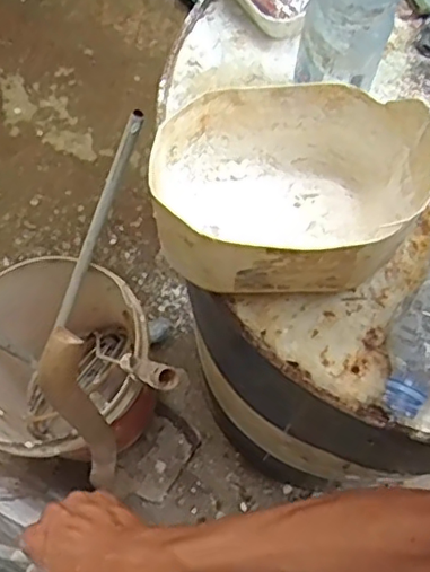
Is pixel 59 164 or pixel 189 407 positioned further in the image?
pixel 59 164

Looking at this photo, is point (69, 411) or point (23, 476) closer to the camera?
point (69, 411)

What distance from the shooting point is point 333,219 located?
53.1cm

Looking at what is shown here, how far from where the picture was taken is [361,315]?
516 mm

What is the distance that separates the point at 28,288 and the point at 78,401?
1.520 ft

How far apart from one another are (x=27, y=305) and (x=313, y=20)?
2.780 ft

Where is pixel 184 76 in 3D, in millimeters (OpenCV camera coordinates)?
(-29, -201, 601)

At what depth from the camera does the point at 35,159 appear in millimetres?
1643

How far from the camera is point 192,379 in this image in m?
1.424

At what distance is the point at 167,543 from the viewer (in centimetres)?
47.5

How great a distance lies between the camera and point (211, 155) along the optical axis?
0.542 metres

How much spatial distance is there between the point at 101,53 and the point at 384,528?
160.2cm

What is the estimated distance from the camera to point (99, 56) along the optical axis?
173.6cm

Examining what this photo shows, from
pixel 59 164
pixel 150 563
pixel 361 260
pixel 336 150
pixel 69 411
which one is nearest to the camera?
pixel 361 260

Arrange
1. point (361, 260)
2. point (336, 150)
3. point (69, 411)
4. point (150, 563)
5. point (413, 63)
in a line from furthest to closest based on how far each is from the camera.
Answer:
point (69, 411) > point (413, 63) > point (336, 150) > point (150, 563) > point (361, 260)

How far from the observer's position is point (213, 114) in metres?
0.497

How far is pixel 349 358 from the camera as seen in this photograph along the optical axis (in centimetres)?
50.9

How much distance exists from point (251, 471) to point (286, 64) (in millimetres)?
978

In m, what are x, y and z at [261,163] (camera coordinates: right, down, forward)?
(0.040, -0.107, 0.548)

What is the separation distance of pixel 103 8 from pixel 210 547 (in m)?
1.699

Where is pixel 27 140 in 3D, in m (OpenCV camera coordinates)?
(-0.485, -0.379, 1.669)

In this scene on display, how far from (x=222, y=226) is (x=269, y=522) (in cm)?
22.9

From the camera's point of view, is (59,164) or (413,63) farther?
(59,164)
